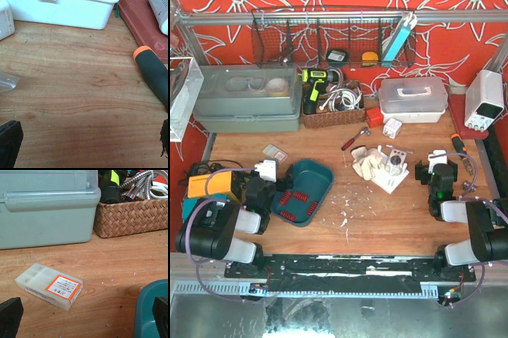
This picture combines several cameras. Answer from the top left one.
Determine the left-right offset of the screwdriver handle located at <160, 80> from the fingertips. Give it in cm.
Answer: 10.1 cm right.
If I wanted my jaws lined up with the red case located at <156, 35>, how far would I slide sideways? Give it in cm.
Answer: 11.9 cm right.
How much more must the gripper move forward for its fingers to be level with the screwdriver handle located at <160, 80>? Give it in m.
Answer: 0.123 m.
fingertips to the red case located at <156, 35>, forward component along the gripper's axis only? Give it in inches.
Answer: 8.4 in.
